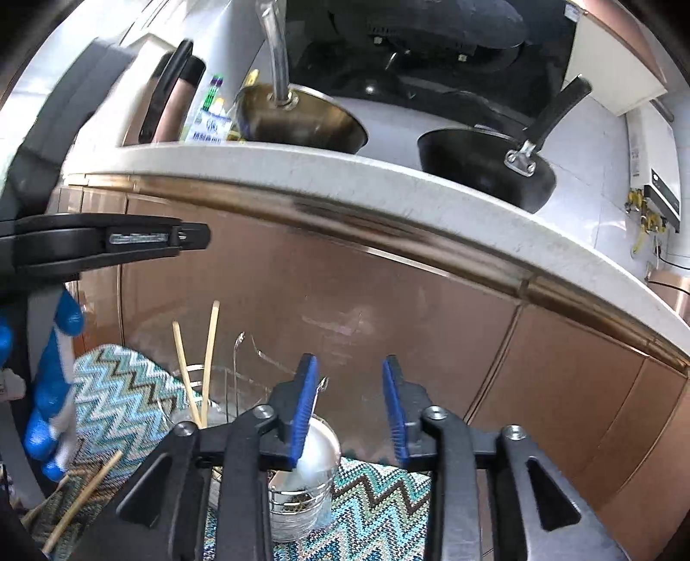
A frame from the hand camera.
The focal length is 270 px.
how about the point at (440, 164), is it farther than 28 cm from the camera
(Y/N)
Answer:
Y
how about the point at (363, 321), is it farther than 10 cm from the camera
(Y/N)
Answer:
Y
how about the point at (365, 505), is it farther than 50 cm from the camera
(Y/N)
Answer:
N
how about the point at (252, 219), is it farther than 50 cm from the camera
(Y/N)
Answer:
N
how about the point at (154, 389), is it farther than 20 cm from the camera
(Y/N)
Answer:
Y
